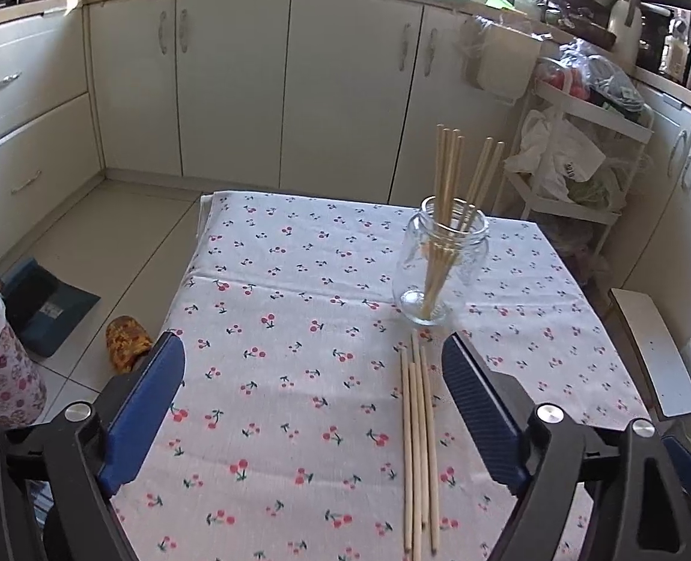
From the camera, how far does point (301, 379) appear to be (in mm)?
313

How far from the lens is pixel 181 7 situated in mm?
804

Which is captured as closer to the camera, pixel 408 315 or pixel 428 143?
pixel 408 315

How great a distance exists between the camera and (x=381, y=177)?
3.819ft

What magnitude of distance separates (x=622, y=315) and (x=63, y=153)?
1.716 m

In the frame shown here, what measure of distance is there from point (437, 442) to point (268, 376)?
0.504 ft

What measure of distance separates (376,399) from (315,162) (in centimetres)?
97.5

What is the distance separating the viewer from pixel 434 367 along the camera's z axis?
13.53 inches

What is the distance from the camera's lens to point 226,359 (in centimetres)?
31.2

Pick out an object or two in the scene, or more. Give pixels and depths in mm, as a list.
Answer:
- matt woven tablecloth (290, 388): 303 mm

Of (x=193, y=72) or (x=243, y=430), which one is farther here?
(x=193, y=72)

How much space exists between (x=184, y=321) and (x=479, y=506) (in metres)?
0.309

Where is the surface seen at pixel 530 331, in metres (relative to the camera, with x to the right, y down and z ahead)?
(0.216, 0.064, 0.393)

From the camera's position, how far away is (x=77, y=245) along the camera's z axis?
97.0cm

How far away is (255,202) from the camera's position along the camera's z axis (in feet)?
1.656

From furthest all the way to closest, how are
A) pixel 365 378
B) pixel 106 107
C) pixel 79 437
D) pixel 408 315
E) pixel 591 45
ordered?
1. pixel 106 107
2. pixel 591 45
3. pixel 408 315
4. pixel 365 378
5. pixel 79 437

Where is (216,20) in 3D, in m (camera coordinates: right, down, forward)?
(-0.366, -0.756, 0.838)

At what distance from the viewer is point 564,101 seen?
0.701 meters
